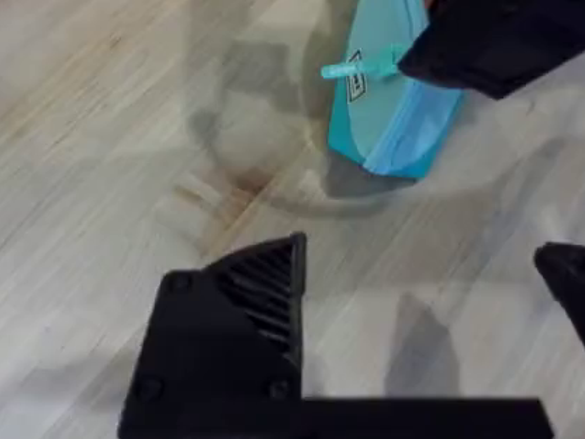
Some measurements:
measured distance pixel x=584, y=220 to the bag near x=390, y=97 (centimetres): 20.8
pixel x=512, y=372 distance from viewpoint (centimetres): 34.0
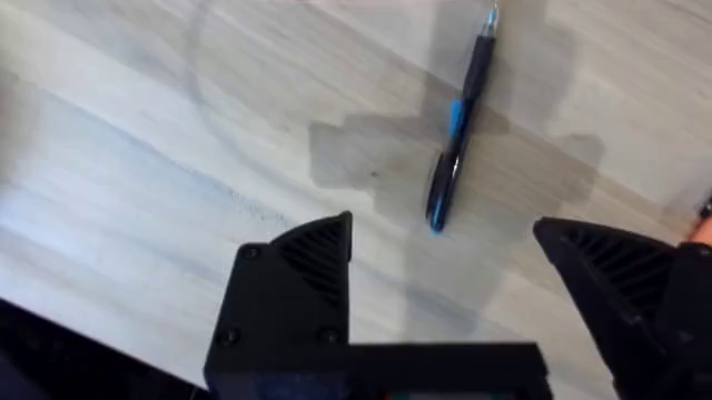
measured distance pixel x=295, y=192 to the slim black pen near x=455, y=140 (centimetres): 11.8
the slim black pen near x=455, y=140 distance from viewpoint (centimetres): 26.1
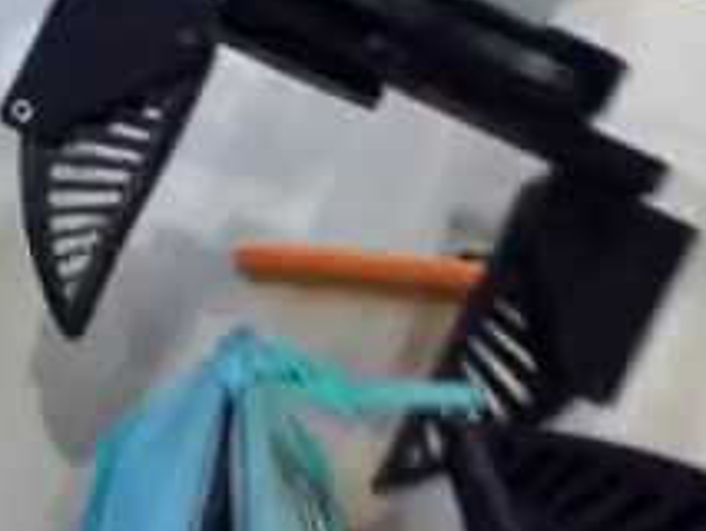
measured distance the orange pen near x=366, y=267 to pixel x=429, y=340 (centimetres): 3.4
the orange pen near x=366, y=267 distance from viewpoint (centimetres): 44.4
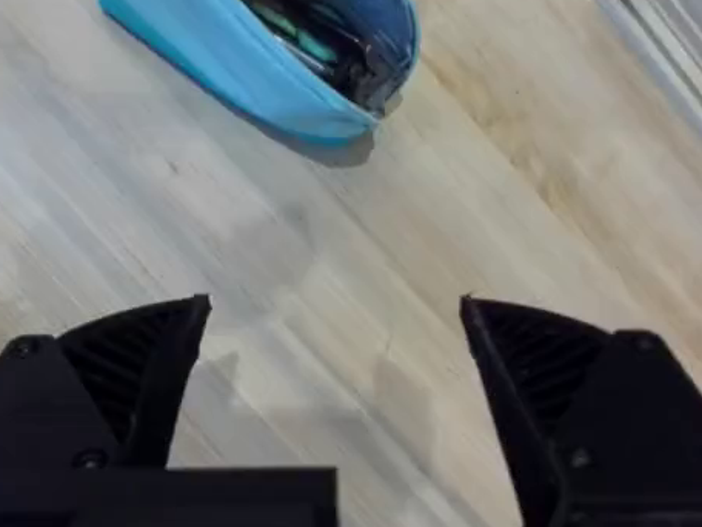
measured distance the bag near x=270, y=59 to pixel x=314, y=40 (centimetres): 8.0
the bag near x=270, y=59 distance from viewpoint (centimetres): 34.4
